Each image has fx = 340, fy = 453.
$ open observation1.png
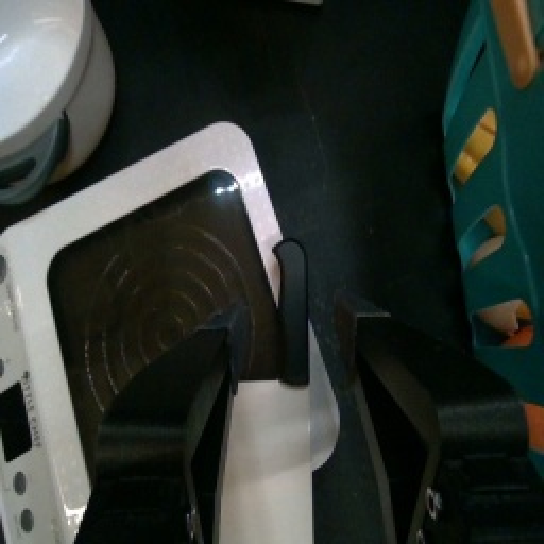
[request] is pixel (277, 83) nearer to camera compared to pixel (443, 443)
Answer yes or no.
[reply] no
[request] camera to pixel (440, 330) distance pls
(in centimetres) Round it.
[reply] 18 centimeters
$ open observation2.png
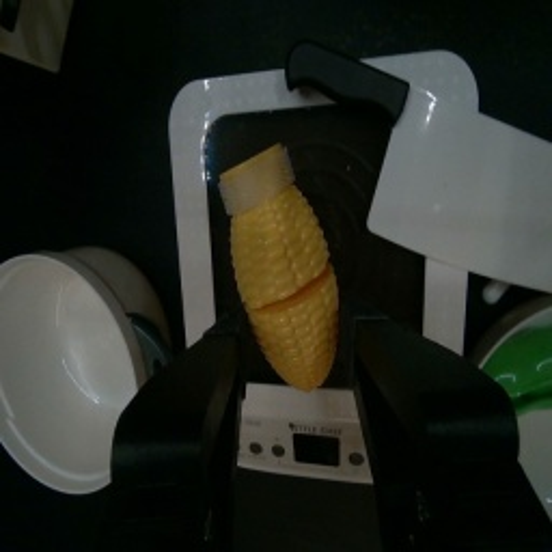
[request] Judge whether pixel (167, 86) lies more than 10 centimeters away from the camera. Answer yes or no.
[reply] yes
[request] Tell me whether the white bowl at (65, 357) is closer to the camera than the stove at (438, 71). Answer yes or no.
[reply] no
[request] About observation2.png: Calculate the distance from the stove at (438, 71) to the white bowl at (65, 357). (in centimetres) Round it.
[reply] 28 centimeters
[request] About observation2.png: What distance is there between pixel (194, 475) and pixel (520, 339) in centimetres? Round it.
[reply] 17 centimeters
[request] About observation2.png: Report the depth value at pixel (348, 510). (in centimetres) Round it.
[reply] 22 centimeters
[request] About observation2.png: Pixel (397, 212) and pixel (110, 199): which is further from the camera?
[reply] pixel (110, 199)
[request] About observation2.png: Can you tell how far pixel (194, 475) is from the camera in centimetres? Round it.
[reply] 7 centimeters
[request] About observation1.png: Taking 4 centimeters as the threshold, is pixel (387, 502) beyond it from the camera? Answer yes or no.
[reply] yes
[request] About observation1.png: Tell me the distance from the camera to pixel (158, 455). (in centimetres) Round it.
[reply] 7 centimeters
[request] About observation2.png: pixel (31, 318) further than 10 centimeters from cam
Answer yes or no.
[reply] yes
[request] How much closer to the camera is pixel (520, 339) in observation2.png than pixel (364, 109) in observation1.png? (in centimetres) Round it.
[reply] 4 centimeters
